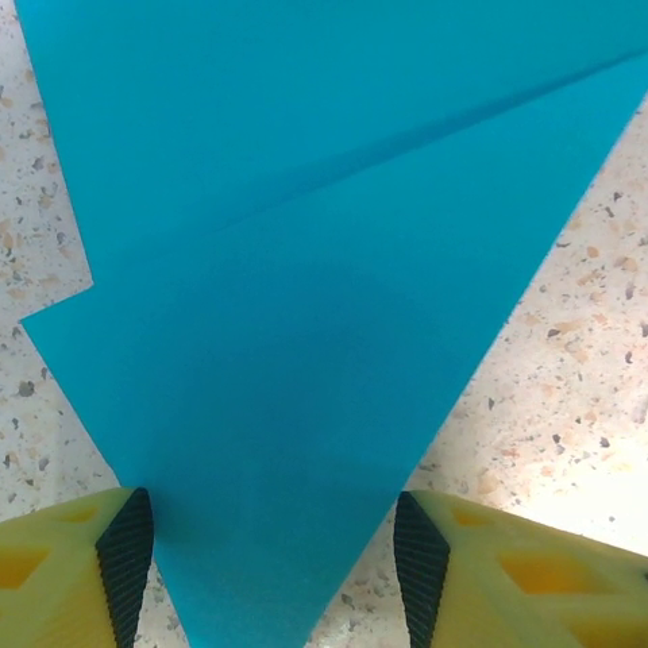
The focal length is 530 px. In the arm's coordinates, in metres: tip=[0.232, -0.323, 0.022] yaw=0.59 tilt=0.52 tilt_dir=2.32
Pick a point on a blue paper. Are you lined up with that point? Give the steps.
Blue paper: pixel (323, 192)
Spot straight below the gripper: (276, 499)
Error right in the image: about 0.010 m
Error up in the image: about 0.060 m
Image right, in the arm's axes = (cos(yaw), sin(yaw)) = (cos(0.59), sin(0.59)) = (0.831, 0.556)
Image up, in the arm's axes = (-sin(yaw), cos(yaw)) = (-0.556, 0.831)
Move = error right * image right + error up * image up = 0.010 * (0.831, 0.556) + 0.060 * (-0.556, 0.831) = (-0.025, 0.055) m
Goal = tip + move = (0.232, -0.323) + (-0.025, 0.055) = (0.207, -0.268) m
Distance to move = sqrt((-0.025)^2 + 0.055^2) = 0.060 m
Lined up (within 0.02 m)? 0.060 >= 0.02, so no
